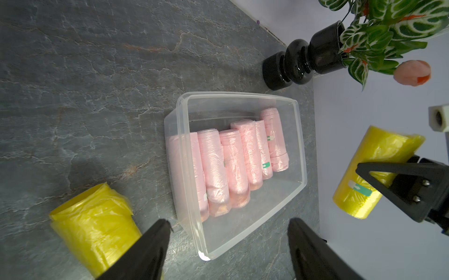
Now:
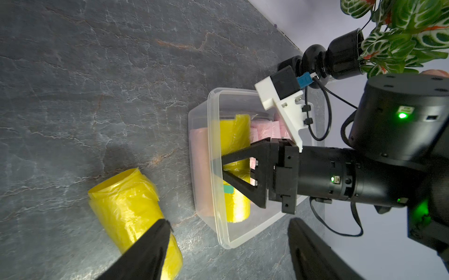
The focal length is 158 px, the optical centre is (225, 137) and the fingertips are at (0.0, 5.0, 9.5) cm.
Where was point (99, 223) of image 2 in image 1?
[65, 245]
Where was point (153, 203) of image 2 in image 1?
[124, 219]
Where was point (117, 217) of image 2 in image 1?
[81, 239]
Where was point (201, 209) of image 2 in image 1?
[181, 219]
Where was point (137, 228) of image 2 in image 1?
[105, 248]
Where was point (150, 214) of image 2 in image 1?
[121, 231]
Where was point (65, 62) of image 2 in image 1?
[16, 75]
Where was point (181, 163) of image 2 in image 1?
[160, 172]
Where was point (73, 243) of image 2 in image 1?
[38, 269]
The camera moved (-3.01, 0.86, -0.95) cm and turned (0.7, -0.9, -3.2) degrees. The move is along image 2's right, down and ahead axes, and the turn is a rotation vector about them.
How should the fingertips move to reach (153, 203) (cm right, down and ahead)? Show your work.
Same point in image 1: (124, 219)
Lens distortion: small
With the camera's turn undone = (124, 219) rotated by (-0.7, 0.9, 3.2) degrees = (122, 215)
Shift in x = 122 - 153 = -31 px
Pixels from centre = 122 - 225 = -103 px
Depth = (focal length × move right - pixels from centre × move ahead) / shift = (158 × (-3.01) - (-103) × (-0.95)) / (-31) = (-475.58 - 97.85) / (-31) = -573.43 / (-31) = 18.5 cm
Right of the camera ≈ -8.5 cm
Down from the camera ≈ 7.2 cm
Offset = (right, down, depth) - fingertips = (-8.5, 7.2, 18.5) - (0.0, 5.0, 9.5) = (-8.5, 2.2, 9.0) cm
Between the fingers? no
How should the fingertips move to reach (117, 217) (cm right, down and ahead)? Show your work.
Same point in image 1: (81, 239)
Lens distortion: small
With the camera's turn undone = (81, 239) rotated by (-0.7, 0.9, 3.2) degrees = (79, 232)
Shift in x = 79 - 117 = -38 px
Pixels from centre = 79 - 225 = -146 px
Depth = (focal length × move right - pixels from centre × move ahead) / shift = (158 × (-3.01) - (-146) × (-0.95)) / (-38) = (-475.58 - 138.7) / (-38) = -614.28 / (-38) = 16.2 cm
Right of the camera ≈ -11.1 cm
Down from the camera ≈ 7.7 cm
Offset = (right, down, depth) - fingertips = (-11.1, 7.7, 16.2) - (0.0, 5.0, 9.5) = (-11.1, 2.7, 6.7) cm
Between the fingers? no
